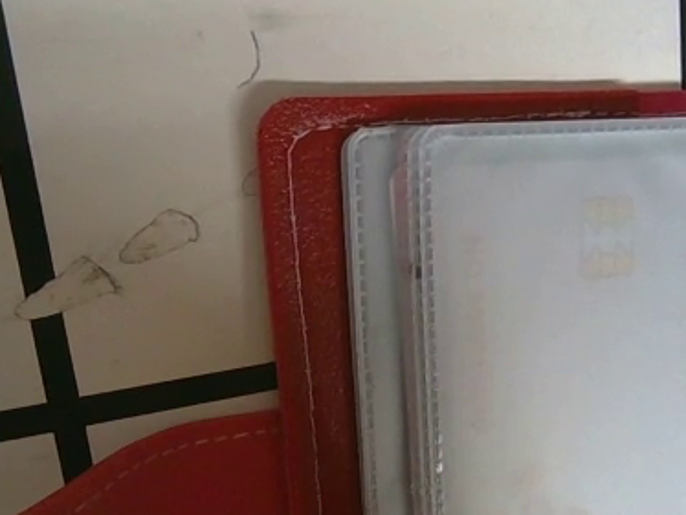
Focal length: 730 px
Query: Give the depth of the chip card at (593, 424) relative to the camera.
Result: 107 millimeters
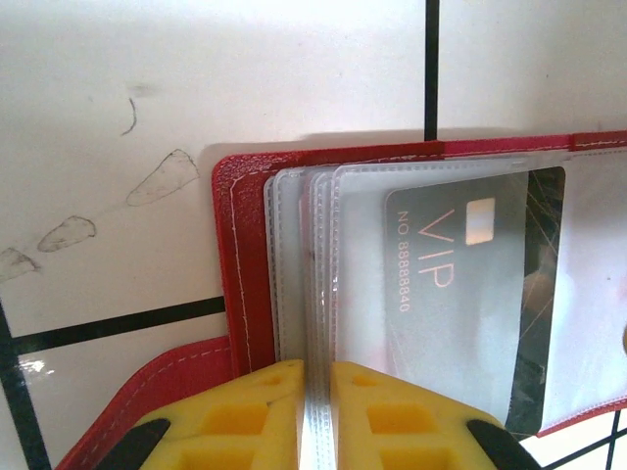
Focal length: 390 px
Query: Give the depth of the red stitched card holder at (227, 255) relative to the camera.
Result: 83 millimeters
